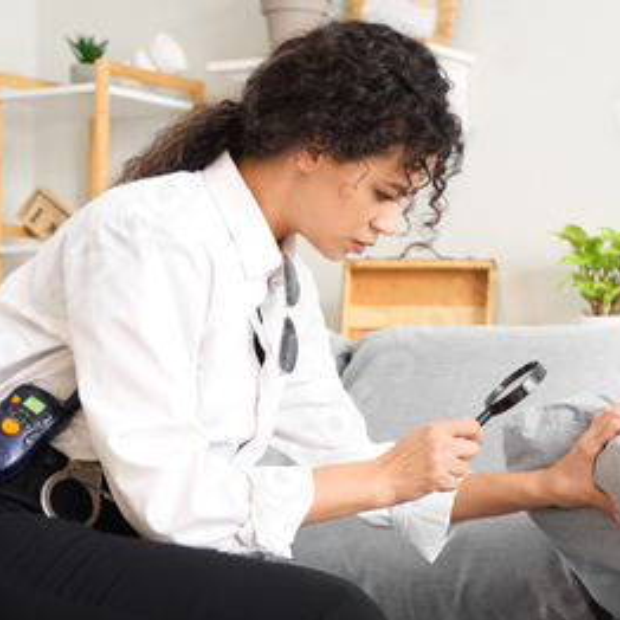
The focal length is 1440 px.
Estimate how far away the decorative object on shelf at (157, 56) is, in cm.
398.4
